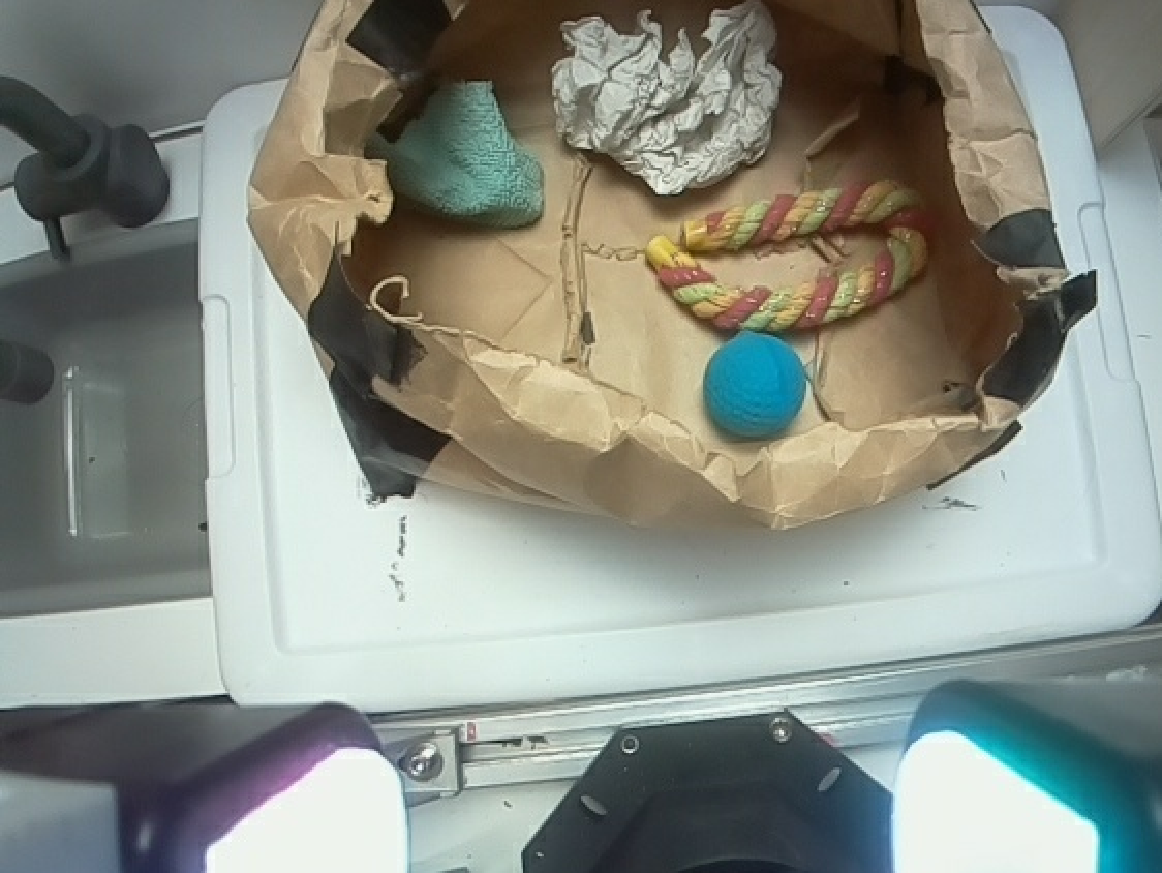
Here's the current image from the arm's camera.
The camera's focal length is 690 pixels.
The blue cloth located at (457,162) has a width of 5 centimetres.
